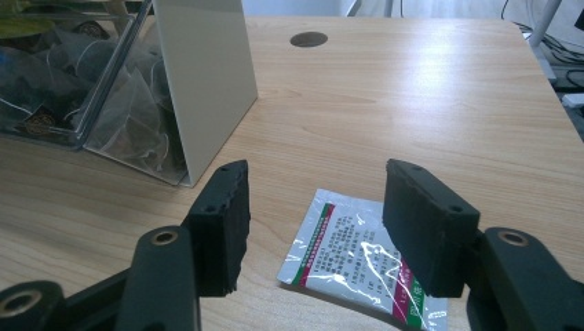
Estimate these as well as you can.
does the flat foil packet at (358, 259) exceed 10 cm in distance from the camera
Yes

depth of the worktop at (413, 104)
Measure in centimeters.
27 cm

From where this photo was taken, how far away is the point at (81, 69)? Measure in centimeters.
21 cm

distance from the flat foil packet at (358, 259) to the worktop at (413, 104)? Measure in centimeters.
17 cm

